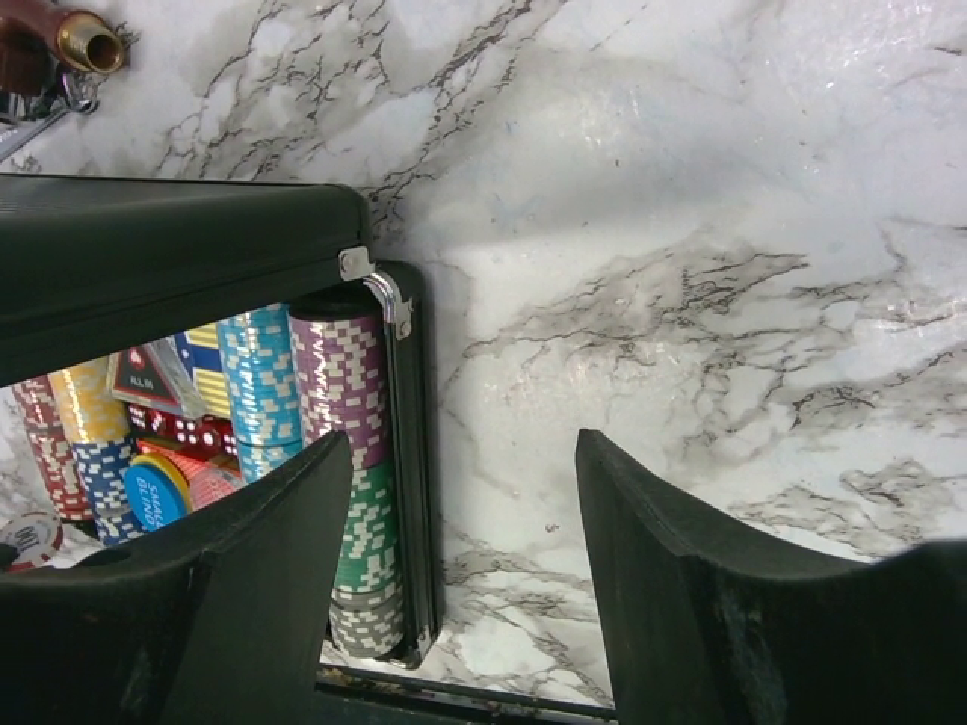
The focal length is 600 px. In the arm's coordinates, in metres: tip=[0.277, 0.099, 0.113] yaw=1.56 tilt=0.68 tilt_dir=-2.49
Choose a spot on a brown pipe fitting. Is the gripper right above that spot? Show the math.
Brown pipe fitting: pixel (82, 41)
Spot straight below the gripper: (586, 335)
Gap right in the picture ≈ -0.230 m
Gap up in the picture ≈ 0.119 m
Picture right, in the arm's axes = (cos(yaw), sin(yaw)) = (cos(1.56), sin(1.56)) = (0.011, 1.000)
Picture up, in the arm's axes = (-sin(yaw), cos(yaw)) = (-1.000, 0.011)
Move = gap right * picture right + gap up * picture up = -0.230 * (0.011, 1.000) + 0.119 * (-1.000, 0.011) = (-0.122, -0.229) m
Target = tip + move = (0.277, 0.099) + (-0.122, -0.229) = (0.155, -0.130) m
Distance to move = sqrt((-0.122)^2 + (-0.229)^2) = 0.259 m
Lined up (within 0.02 m)? 0.259 >= 0.02, so no
